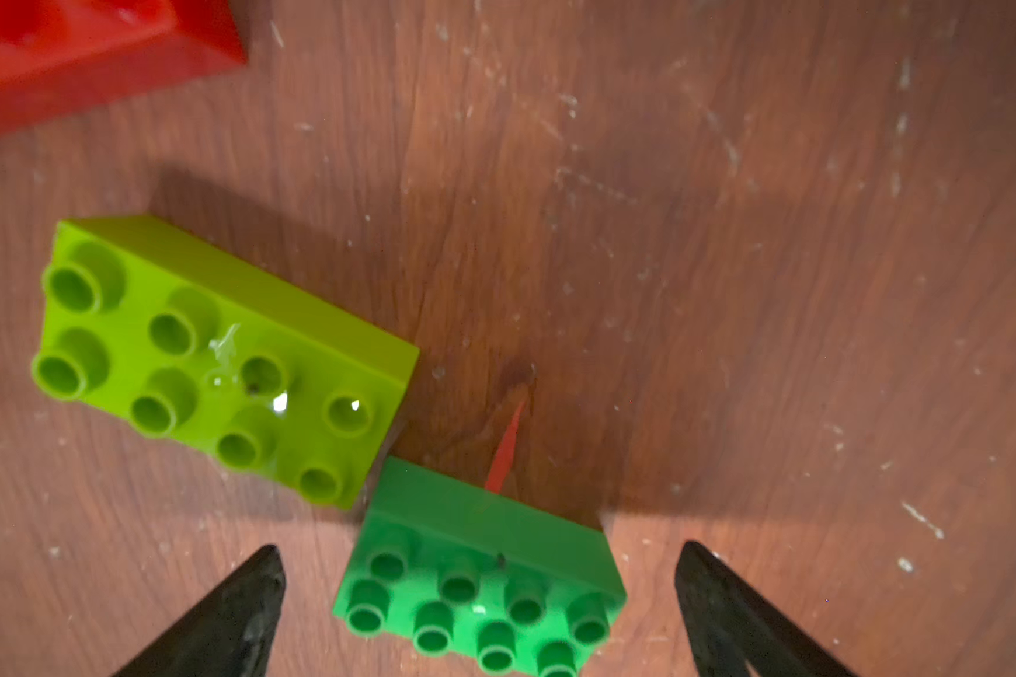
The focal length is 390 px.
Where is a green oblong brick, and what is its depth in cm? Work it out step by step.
Pixel: (482, 595)
Endpoints: (358, 539), (610, 631)
Size in pixels = sqrt((610 - 358)^2 + (631 - 539)^2) = 268 px
Actual size: about 5.9 cm
Distance from the camera = focal length * actual size / size in pixels = 390 * 5.9 / 268 = 8.6 cm
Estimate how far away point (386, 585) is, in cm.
8.6
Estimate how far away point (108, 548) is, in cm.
10.7
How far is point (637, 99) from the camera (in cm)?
7.8
